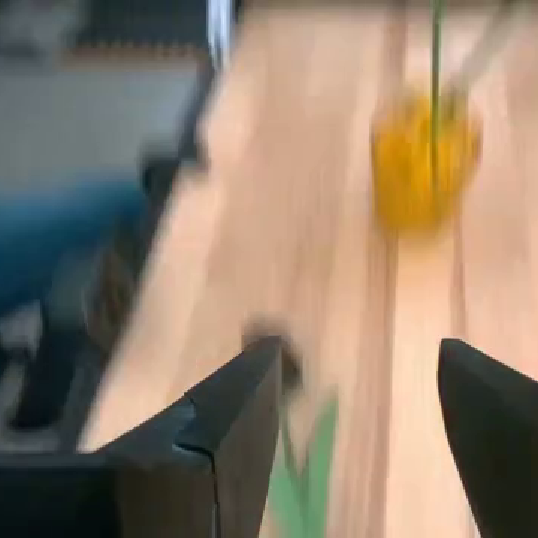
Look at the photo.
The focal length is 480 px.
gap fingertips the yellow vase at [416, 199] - 9 in.
